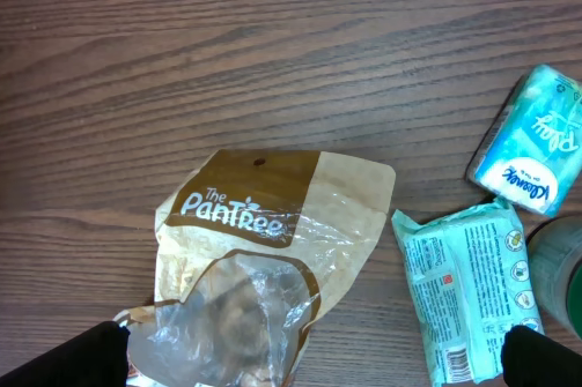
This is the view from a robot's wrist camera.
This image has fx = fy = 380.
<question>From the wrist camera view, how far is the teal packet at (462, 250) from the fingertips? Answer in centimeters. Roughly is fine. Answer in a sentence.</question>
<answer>The distance separating the teal packet at (462, 250) from the fingertips is 15 centimetres.</answer>
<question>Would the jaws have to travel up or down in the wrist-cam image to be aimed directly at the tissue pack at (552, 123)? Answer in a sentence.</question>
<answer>To point right at the tissue pack at (552, 123), the image-frame shift for the gripper is up.</answer>
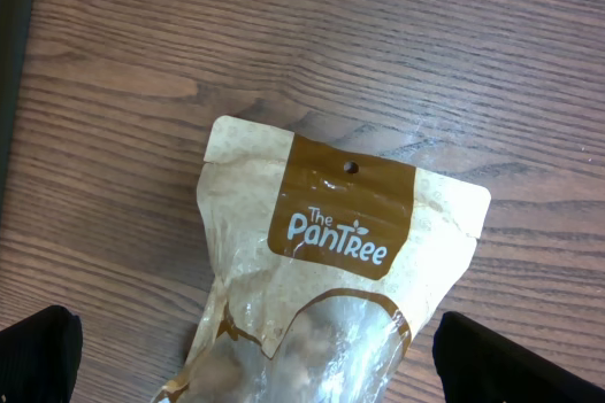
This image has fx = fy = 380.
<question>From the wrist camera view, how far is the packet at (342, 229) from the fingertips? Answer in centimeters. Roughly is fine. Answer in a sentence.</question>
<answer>The distance separating the packet at (342, 229) from the fingertips is 10 centimetres.</answer>
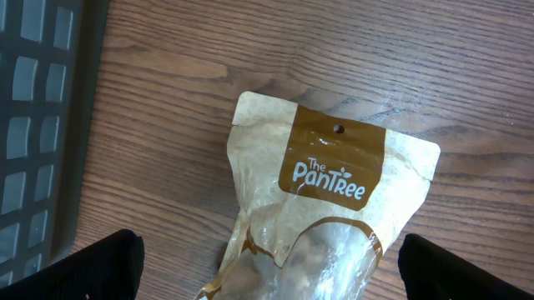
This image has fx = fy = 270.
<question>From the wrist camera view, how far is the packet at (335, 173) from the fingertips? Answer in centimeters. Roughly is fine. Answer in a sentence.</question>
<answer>The distance separating the packet at (335, 173) from the fingertips is 10 centimetres.</answer>
